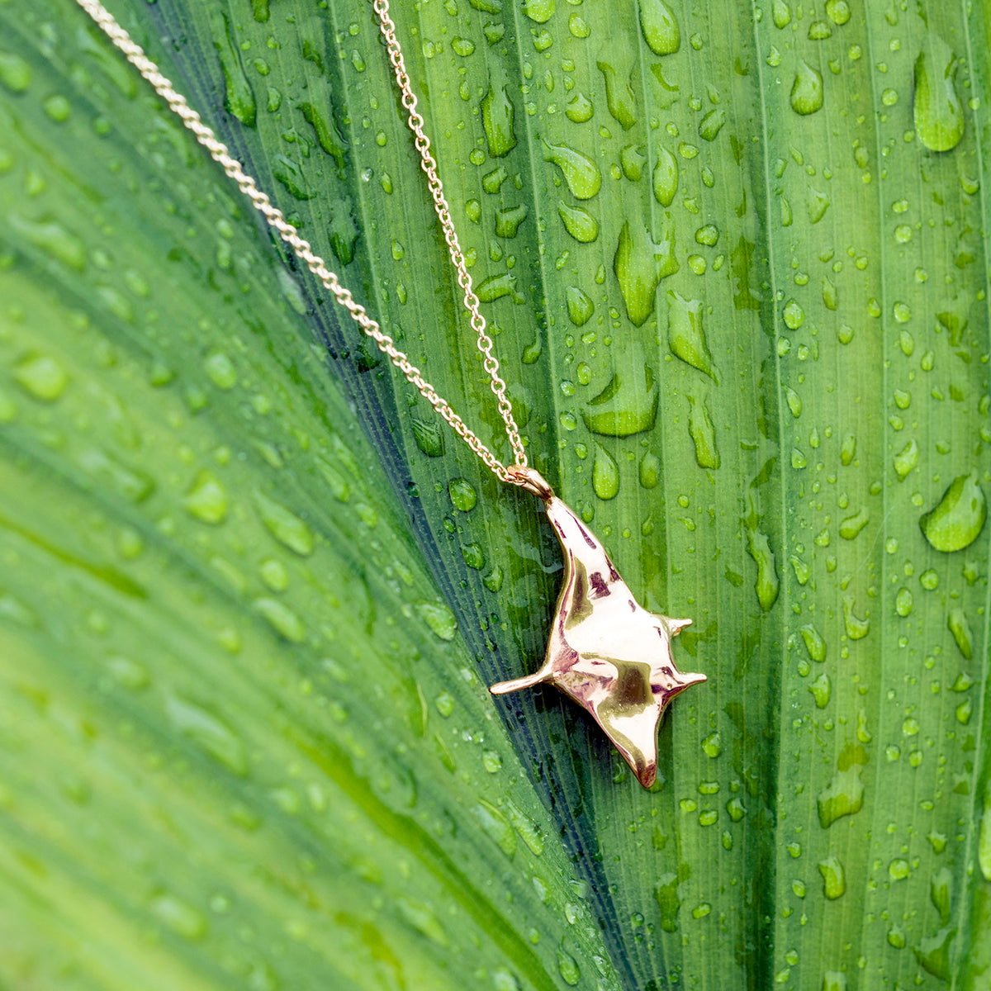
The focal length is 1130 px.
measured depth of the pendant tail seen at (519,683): 0.086 meters.
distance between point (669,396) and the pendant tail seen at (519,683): 0.026 meters.
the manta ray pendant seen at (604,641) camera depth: 0.089 meters.
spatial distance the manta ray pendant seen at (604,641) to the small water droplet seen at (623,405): 0.019 meters.
